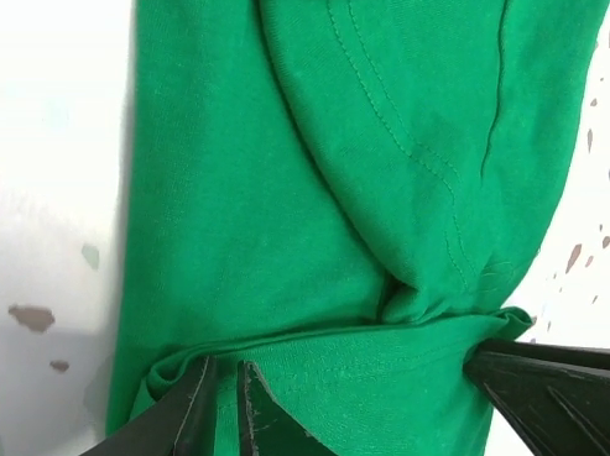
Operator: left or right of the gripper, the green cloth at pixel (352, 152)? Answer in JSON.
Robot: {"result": "right"}
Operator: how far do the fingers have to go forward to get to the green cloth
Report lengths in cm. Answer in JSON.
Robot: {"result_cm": 5.9}
